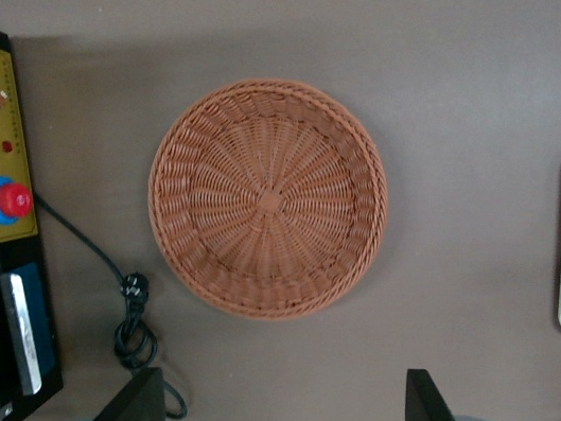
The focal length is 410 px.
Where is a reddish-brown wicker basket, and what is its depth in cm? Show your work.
Position in the image: (267, 183)
Endpoints: (148, 199), (386, 199)
Size in the image = 386 − 148 = 238 px
Actual size ≈ 29.0 cm
Depth = focal length × actual size ÷ size in the image = 410 × 29.0 ÷ 238 = 50.0 cm
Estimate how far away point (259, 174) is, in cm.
53.7
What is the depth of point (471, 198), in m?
0.546
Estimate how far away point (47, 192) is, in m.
0.559
